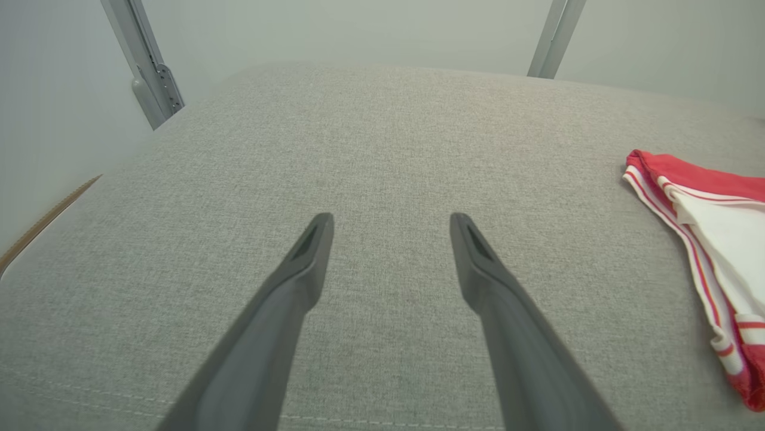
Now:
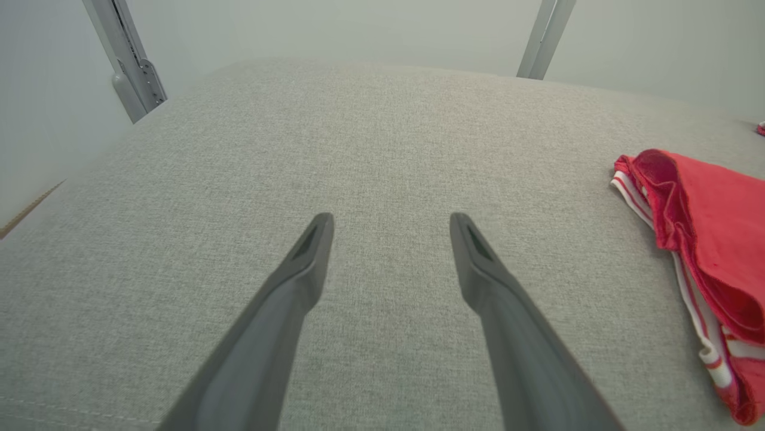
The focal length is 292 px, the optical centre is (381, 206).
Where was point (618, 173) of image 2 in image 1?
[630, 168]
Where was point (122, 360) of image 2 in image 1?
[164, 347]
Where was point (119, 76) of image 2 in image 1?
[138, 81]
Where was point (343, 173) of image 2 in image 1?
[365, 171]
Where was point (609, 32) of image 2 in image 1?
[620, 30]
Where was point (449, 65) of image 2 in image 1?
[459, 66]
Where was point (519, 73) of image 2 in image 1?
[530, 72]
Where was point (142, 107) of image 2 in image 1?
[160, 112]
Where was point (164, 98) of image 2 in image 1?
[181, 102]
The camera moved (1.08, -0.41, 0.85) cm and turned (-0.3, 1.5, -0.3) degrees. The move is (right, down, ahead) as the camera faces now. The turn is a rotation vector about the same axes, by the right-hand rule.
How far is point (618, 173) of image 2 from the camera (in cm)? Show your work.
Match in image 1: (630, 168)
Lens distortion: too large to triangulate
Depth by eye ≈ 24.1 cm
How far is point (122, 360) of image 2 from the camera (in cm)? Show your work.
Match in image 1: (164, 347)
Lens distortion: too large to triangulate
Depth by eye ≈ 14.5 cm
